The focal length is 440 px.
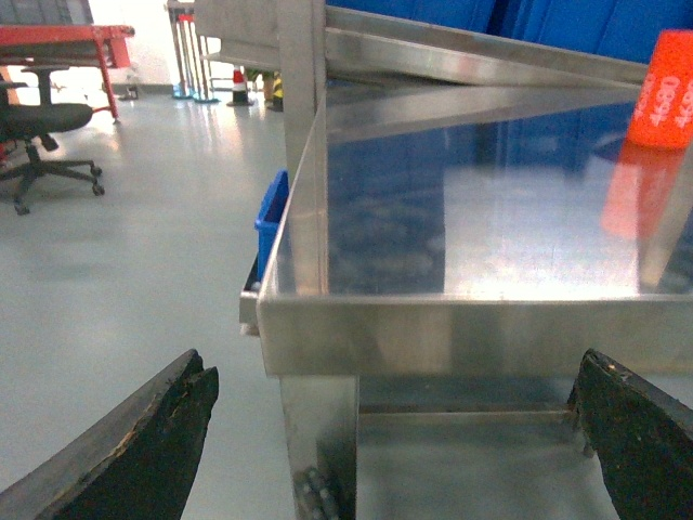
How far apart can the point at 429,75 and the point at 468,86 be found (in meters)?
0.065

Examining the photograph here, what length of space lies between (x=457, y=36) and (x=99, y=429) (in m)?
0.744

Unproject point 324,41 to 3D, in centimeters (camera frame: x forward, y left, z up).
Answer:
(62.2, 4.1, 32.5)

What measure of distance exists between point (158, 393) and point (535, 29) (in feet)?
2.668

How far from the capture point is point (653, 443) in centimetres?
7.5

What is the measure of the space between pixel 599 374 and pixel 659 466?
0.80 inches

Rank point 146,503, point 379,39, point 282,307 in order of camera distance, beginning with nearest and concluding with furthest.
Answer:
point 146,503 → point 282,307 → point 379,39

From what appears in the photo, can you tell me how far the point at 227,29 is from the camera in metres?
0.644

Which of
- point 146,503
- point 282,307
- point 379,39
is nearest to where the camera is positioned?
point 146,503

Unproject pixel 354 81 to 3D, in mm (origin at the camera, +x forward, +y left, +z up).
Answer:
(676, -2, 290)

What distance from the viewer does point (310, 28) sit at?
60.5cm

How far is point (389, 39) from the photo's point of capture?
637 mm

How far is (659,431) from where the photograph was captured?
74 millimetres

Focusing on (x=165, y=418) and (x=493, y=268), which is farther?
(x=493, y=268)

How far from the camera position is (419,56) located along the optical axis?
64.6 centimetres

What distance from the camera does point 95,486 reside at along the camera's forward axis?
2.43 inches

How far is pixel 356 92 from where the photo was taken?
596 mm

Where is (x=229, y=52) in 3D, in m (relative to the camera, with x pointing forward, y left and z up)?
(0.674, 0.192, 0.335)

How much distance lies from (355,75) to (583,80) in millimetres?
356

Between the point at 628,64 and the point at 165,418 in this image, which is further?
the point at 628,64

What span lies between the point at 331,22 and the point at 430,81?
0.568 feet

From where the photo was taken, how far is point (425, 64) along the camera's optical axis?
0.651 m

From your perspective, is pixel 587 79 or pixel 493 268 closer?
pixel 493 268
